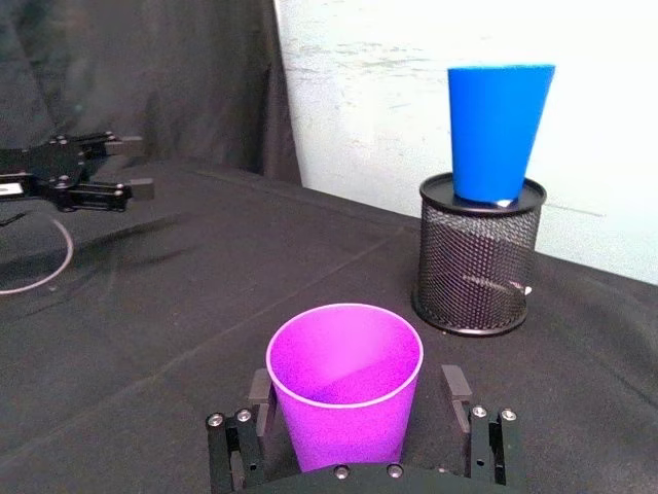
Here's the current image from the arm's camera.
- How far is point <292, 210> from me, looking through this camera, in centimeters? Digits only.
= 54.1
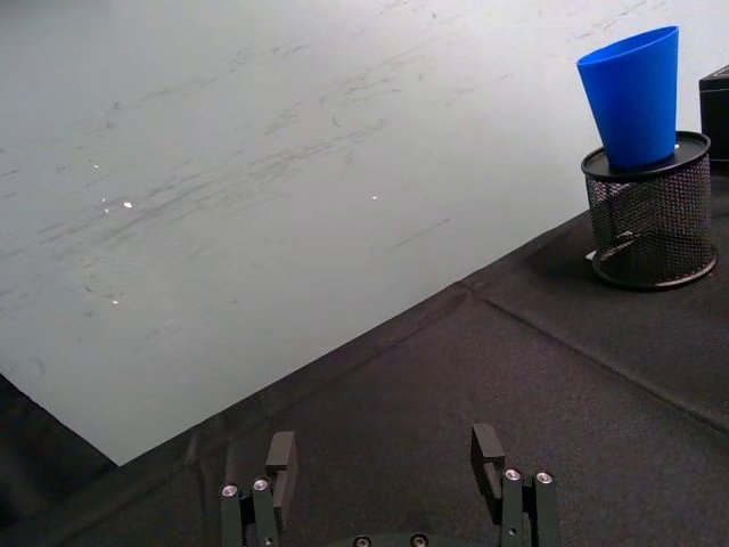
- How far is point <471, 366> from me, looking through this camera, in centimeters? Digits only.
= 35.3
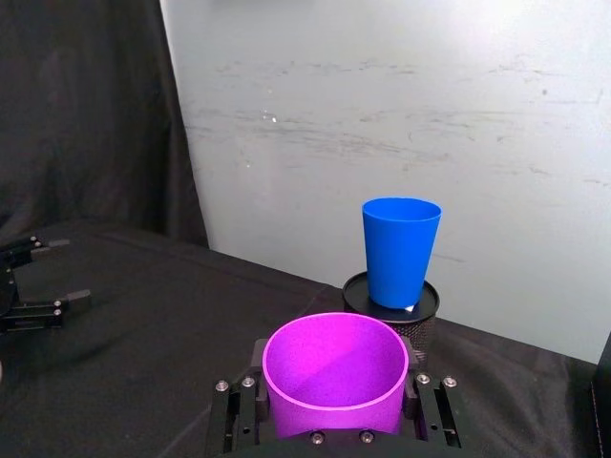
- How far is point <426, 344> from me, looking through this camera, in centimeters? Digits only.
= 32.5
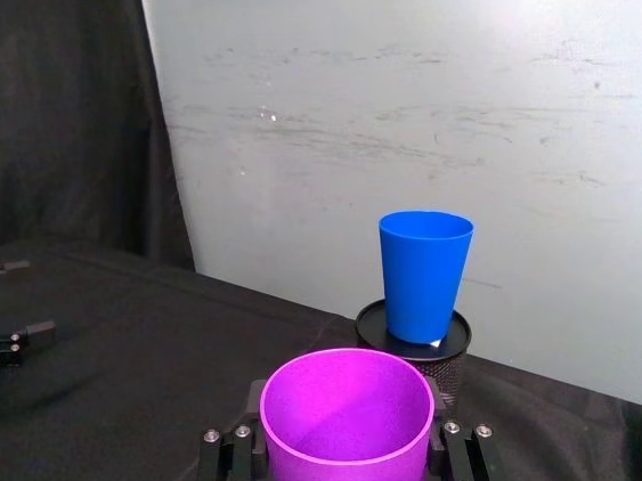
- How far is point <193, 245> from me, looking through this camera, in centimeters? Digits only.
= 108.2
